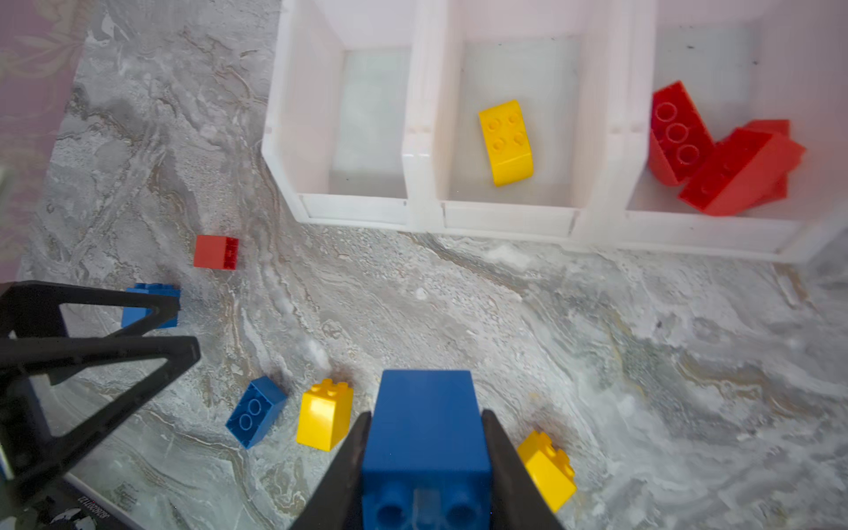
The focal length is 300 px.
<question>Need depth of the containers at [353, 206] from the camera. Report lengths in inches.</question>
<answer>~9.6in</answer>
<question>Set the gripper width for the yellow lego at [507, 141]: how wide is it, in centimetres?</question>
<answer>~3.2cm</answer>
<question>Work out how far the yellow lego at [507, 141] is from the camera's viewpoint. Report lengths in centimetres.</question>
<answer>~23.7cm</answer>
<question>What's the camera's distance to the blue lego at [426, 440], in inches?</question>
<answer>~3.0in</answer>
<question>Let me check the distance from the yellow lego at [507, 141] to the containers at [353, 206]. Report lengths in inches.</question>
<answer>~5.2in</answer>
